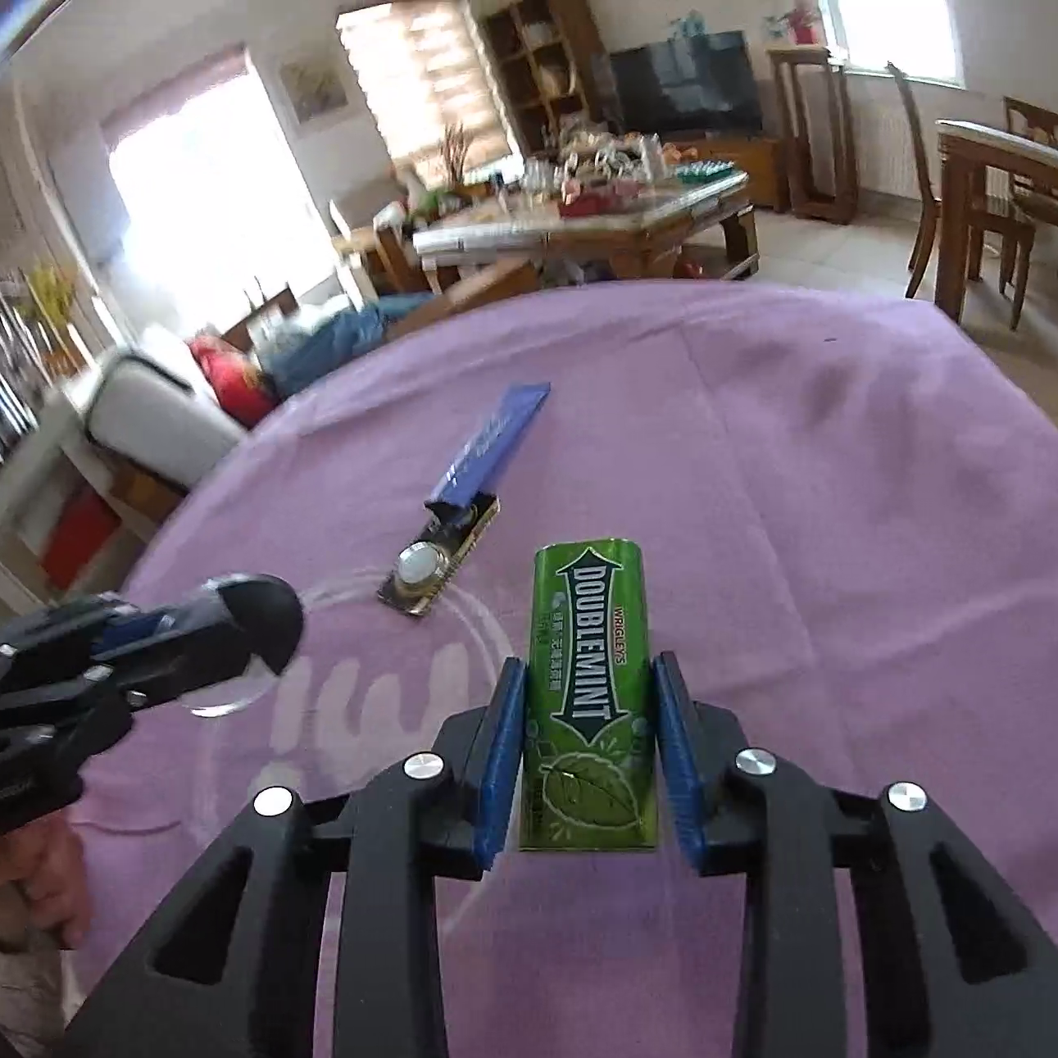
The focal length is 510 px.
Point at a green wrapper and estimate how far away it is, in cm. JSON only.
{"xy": [590, 730], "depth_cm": 9.9}
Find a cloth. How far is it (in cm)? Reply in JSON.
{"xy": [886, 564], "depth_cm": 13.2}
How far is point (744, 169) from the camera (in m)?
2.246
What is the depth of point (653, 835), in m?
0.089
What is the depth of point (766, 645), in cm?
12.8
